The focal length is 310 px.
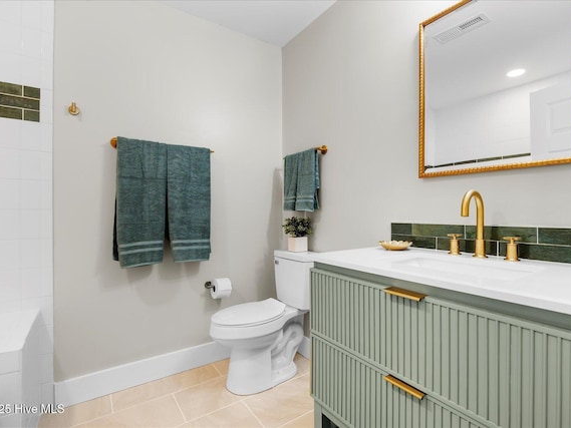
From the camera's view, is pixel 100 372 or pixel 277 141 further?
pixel 277 141

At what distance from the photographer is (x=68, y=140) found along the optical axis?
1.76m

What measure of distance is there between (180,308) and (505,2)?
231cm

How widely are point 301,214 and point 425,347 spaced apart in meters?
1.51

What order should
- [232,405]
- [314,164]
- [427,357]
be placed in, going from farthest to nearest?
[314,164] > [232,405] > [427,357]

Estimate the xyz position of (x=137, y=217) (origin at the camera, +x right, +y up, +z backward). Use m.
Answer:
(-0.86, -0.02, -1.85)

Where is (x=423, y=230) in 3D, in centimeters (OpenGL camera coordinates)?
(66, -8, -146)

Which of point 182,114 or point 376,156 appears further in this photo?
point 182,114

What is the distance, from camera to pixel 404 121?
157cm

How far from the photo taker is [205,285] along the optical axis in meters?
2.18

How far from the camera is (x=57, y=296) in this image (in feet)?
5.70

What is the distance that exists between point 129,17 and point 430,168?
1959 mm

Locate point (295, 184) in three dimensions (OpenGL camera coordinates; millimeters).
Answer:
(73, 204, -2200)

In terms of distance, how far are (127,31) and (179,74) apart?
0.35 m

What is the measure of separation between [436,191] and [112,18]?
2063mm

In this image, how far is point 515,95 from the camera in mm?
1161

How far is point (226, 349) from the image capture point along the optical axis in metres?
2.25

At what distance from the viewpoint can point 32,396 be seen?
1435 mm

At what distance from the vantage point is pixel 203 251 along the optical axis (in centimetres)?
204

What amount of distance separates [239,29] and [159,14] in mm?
546

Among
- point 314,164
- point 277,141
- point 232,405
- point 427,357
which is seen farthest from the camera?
point 277,141

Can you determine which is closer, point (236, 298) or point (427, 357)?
point (427, 357)

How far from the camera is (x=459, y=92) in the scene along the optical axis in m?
1.35
